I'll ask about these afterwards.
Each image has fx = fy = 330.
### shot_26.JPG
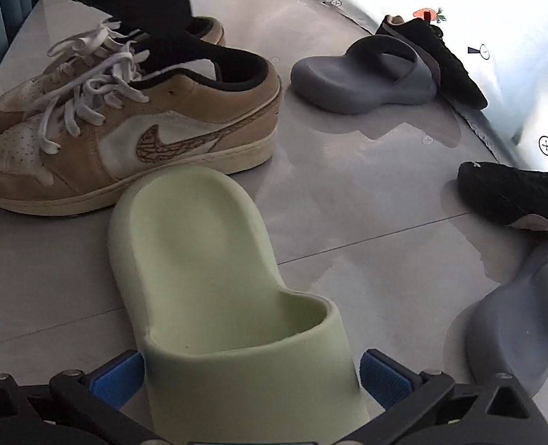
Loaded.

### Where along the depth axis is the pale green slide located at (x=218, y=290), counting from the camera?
15.3 cm

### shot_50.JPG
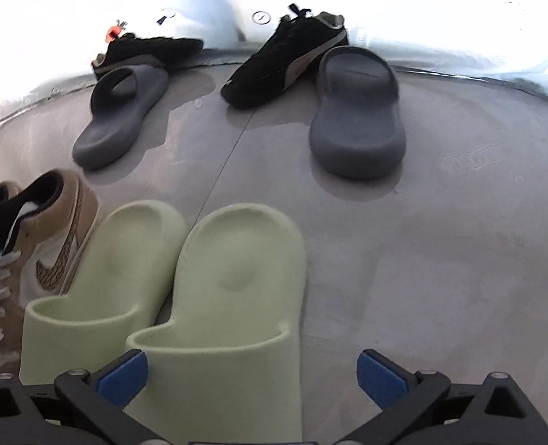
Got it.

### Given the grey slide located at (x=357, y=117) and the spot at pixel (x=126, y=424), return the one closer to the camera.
the spot at pixel (x=126, y=424)

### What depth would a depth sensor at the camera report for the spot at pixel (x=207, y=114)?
41.3 cm

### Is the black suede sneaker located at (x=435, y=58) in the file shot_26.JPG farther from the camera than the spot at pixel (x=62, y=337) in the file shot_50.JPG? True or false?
true

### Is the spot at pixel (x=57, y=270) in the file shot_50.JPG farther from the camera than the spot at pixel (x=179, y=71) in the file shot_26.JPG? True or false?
true

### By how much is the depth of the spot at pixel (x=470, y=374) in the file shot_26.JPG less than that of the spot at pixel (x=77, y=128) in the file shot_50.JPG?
30.0 cm

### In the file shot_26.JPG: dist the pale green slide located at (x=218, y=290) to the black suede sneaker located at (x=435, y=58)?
51.3 cm

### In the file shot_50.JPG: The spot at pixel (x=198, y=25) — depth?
54.8 cm

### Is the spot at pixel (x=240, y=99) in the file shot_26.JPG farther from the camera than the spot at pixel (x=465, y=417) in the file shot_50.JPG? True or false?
true

